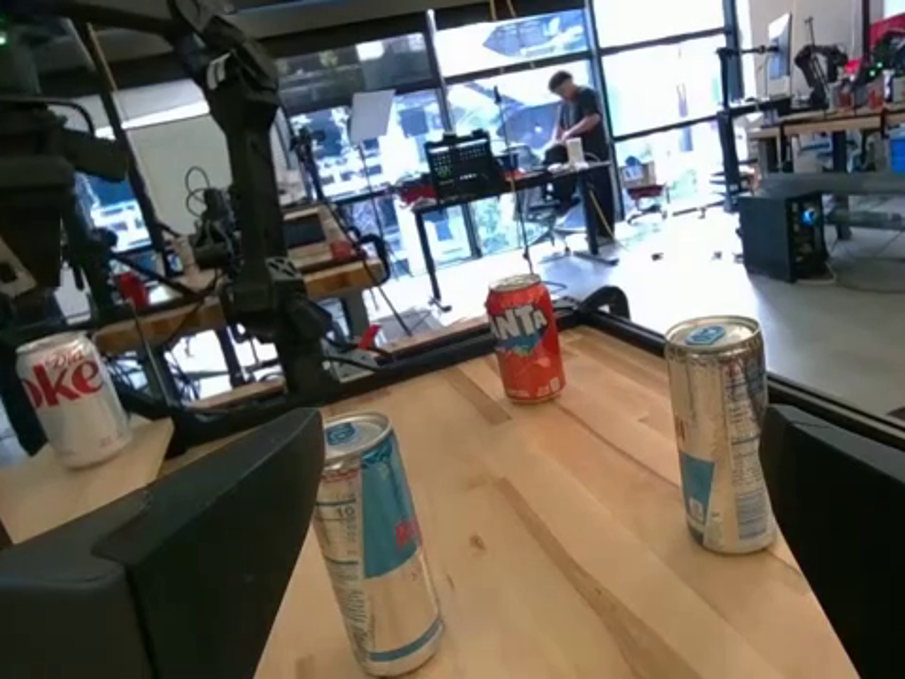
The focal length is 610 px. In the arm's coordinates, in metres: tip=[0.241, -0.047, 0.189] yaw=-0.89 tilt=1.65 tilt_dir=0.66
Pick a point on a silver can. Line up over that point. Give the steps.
Silver can: at (713, 346)
Spot straight below the gripper: below the image
Offset right in the image: about 0.094 m
Offset up in the image: about 0.213 m
Image right, in the arm's axes = (cos(yaw), sin(yaw)) = (cos(-0.89), sin(-0.89)) = (0.629, -0.777)
Image up, in the arm's axes = (-sin(yaw), cos(yaw)) = (0.777, 0.629)
Move = offset right * image right + offset up * image up = 0.094 * (0.629, -0.777) + 0.213 * (0.777, 0.629) = (0.225, 0.061) m
Target = tip + move = (0.241, -0.047) + (0.225, 0.061) = (0.466, 0.014) m
Distance to move = sqrt(0.225^2 + 0.061^2) = 0.233 m
Lined up before moving (within 0.02 m)? 0.233 >= 0.02, so no
